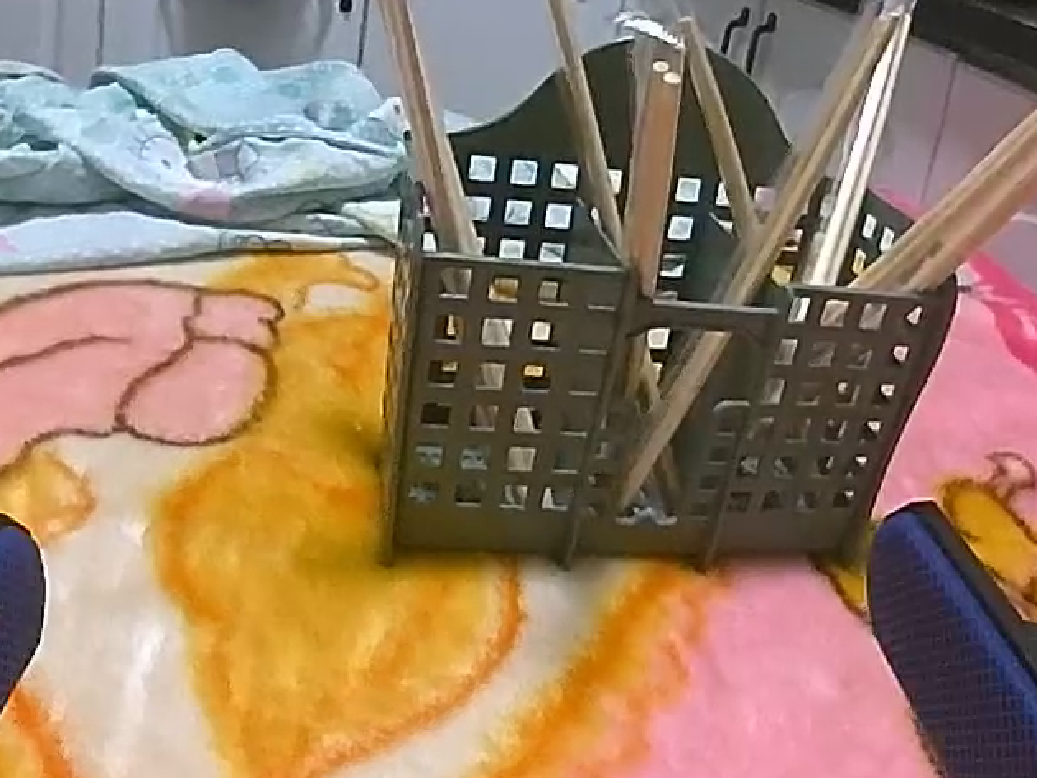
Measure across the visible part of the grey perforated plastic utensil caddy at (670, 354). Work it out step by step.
Physical span: about 14.3 cm
Edges: (663, 555), (678, 139)
Span in pixels = sqrt((678 - 663)^2 + (555 - 139)^2) = 416 px
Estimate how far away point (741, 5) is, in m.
1.23
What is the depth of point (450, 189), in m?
0.28
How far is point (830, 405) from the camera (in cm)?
31.0
